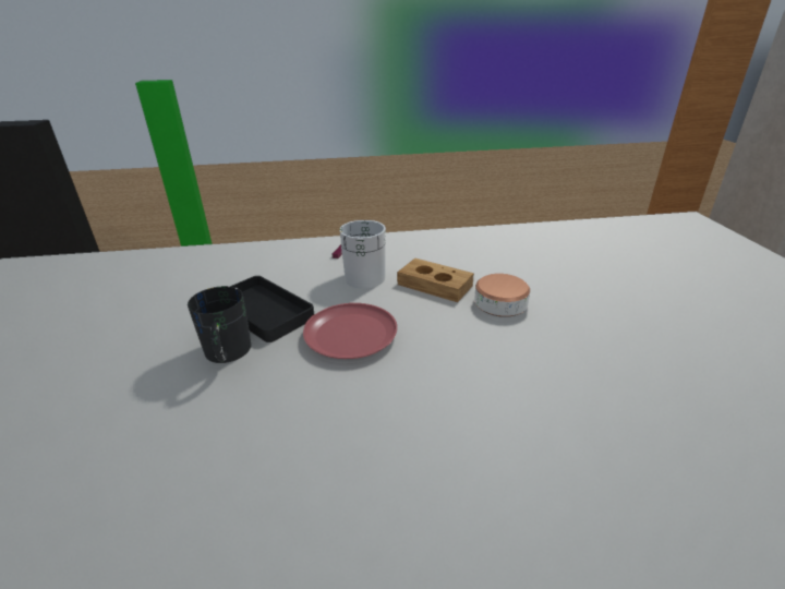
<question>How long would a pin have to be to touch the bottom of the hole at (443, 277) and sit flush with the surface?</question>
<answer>1.6 centimetres</answer>
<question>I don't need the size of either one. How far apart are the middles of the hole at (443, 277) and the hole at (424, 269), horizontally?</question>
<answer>4.0 centimetres</answer>
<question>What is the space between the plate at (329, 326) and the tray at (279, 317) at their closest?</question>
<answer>0.6 centimetres</answer>
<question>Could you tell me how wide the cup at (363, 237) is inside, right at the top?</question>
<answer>7.2 centimetres</answer>
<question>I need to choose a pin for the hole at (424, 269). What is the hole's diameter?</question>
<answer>3.1 centimetres</answer>
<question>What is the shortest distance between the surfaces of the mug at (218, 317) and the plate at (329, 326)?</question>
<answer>7.4 centimetres</answer>
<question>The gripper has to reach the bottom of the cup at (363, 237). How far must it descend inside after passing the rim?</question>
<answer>9.4 centimetres</answer>
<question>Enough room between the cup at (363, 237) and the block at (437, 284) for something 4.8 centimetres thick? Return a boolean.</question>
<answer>False</answer>
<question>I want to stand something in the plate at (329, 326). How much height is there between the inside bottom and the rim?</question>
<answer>1.0 centimetres</answer>
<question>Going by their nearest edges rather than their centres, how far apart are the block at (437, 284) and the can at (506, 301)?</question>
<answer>1.8 centimetres</answer>
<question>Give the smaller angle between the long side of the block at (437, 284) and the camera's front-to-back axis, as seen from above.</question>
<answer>58°</answer>
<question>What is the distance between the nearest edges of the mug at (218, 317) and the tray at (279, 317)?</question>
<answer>1.1 centimetres</answer>
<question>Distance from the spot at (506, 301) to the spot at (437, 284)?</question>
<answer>11.8 centimetres</answer>
